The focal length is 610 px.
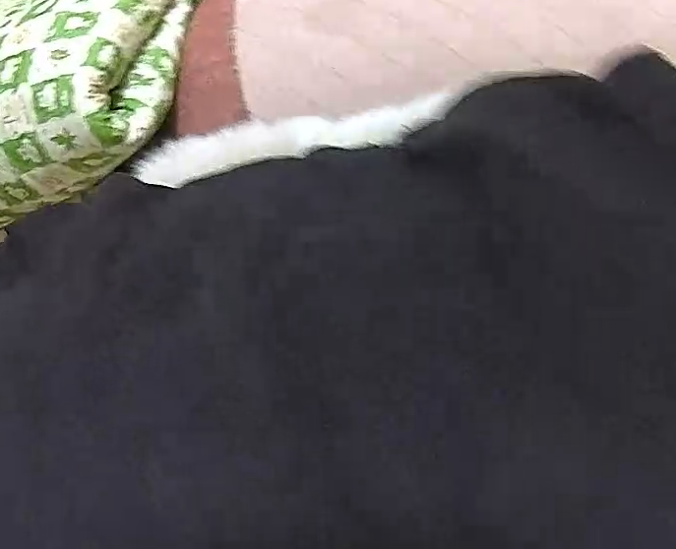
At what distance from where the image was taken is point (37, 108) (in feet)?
1.47

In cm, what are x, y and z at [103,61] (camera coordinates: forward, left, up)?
(45.0, 18.3, 18.5)

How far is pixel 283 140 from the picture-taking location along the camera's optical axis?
400 mm

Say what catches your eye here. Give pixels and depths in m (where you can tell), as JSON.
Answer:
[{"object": "large black garment", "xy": [418, 410]}, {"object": "pink bolster", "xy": [566, 27], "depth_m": 0.437}]

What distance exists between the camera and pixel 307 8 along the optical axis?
0.51 m

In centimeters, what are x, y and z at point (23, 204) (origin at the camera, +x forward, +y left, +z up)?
(53.0, 29.7, 8.4)

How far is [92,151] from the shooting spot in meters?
0.47

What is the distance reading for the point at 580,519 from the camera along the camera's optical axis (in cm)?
12.3

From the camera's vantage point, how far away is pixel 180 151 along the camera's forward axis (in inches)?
15.91

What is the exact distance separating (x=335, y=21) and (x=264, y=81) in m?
0.08

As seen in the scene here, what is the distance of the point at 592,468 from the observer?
0.426ft

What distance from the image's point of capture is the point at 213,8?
561 mm
